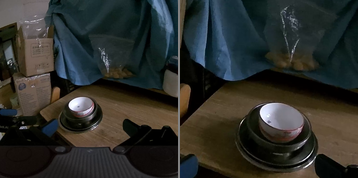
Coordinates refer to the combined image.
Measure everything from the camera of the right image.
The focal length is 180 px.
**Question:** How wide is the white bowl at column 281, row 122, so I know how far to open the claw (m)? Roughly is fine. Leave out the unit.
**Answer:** 0.09

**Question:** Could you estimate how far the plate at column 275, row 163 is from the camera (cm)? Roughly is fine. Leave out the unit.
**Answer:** 30

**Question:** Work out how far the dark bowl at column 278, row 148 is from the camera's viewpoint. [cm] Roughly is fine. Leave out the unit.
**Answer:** 31

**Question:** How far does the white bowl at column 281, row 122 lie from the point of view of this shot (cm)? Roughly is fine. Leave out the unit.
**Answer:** 33

